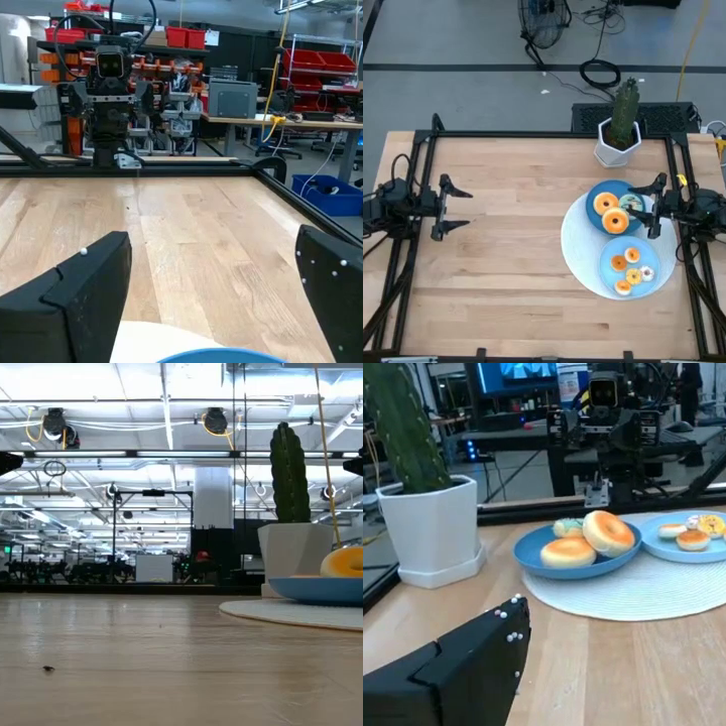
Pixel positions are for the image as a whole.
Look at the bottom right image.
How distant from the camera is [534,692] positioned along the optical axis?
338mm

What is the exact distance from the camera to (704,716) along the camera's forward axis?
0.890 feet

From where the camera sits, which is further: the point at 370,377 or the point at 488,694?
the point at 370,377

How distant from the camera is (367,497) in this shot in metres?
4.32

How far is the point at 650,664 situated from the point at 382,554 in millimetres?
3034

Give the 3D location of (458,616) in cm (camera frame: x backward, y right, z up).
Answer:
(-48.6, -10.5, -9.0)

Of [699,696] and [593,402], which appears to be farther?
[593,402]

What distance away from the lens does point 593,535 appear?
522 millimetres

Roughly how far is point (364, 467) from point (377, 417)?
4.37m

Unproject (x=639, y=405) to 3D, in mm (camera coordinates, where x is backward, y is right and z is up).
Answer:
(-589, 160, 236)

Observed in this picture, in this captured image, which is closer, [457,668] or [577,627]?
[457,668]

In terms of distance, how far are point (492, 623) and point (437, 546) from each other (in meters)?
0.48

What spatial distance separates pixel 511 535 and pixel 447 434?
4.91 m

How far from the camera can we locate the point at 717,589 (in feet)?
1.41

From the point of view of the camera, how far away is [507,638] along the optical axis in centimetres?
9.1

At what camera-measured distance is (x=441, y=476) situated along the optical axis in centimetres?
56.2

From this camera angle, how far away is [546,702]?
1.061ft
